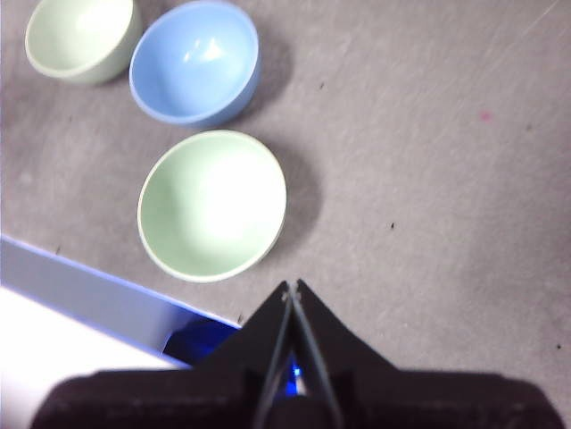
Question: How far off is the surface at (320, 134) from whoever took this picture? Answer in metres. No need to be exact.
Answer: Approx. 0.40 m

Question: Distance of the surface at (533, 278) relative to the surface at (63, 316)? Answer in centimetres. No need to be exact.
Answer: Approx. 45 cm

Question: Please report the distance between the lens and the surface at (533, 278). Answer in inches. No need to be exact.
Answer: Approx. 13 in

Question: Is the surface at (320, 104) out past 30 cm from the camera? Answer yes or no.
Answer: Yes

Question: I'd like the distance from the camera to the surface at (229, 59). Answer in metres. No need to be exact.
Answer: Approx. 0.45 m

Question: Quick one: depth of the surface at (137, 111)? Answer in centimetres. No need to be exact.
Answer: Approx. 46 cm

